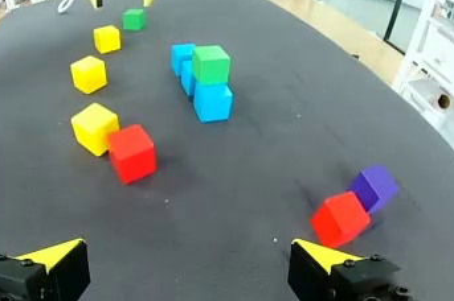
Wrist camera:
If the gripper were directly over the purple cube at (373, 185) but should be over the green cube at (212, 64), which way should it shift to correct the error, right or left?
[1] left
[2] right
1
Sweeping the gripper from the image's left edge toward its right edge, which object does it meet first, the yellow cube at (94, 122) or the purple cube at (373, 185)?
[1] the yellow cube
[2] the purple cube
1
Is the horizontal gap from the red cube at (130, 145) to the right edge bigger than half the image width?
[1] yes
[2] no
1
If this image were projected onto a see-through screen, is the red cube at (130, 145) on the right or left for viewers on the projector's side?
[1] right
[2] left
2
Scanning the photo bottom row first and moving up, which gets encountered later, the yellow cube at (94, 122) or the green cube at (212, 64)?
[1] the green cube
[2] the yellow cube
1
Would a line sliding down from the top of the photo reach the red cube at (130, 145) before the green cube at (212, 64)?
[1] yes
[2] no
2
